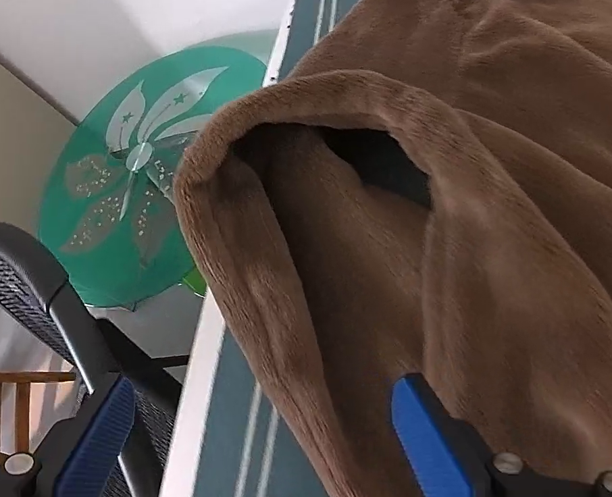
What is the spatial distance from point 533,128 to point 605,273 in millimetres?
89

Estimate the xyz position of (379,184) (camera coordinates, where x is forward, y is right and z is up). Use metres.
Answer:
(0.200, 0.036, 0.031)

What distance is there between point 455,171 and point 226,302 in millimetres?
112

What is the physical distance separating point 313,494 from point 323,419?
4.2 centimetres

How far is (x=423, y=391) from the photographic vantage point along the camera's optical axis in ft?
0.324

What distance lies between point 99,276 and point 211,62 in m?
0.382

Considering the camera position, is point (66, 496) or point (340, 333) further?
point (340, 333)

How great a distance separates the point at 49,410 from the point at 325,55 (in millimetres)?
1319

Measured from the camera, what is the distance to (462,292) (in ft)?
0.507

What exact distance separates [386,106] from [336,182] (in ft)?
0.141

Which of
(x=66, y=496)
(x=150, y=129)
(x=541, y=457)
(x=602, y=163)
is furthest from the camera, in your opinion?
(x=150, y=129)

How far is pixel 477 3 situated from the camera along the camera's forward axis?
245 mm

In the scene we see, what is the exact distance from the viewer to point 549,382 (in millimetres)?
130

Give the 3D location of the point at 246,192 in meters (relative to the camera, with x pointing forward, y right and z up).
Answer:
(0.194, -0.028, 0.026)

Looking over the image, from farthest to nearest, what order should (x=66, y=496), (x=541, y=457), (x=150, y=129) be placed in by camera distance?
(x=150, y=129), (x=541, y=457), (x=66, y=496)

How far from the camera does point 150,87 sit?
0.649 m

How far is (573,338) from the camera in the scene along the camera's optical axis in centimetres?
13.0

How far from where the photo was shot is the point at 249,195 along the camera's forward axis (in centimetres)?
19.4

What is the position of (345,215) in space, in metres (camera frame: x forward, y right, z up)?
(0.190, 0.018, 0.015)

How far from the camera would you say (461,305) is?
0.153 m

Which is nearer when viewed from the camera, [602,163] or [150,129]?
[602,163]

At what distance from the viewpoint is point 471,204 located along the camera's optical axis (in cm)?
15.8
